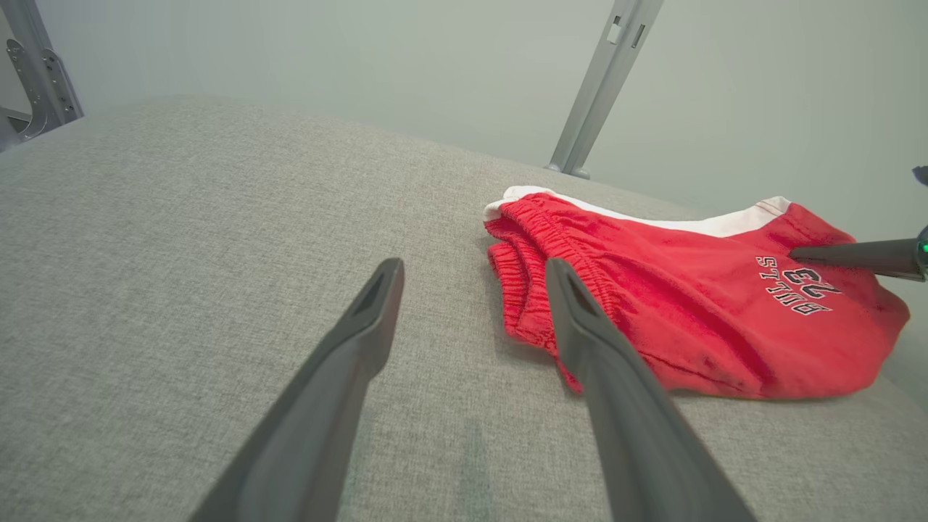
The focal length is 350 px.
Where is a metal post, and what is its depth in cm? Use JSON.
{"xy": [620, 31], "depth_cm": 55.0}
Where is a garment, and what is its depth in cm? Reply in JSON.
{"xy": [726, 345], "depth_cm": 19.5}
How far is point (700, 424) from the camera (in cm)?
17.6
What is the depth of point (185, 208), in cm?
21.3
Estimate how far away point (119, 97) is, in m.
0.662
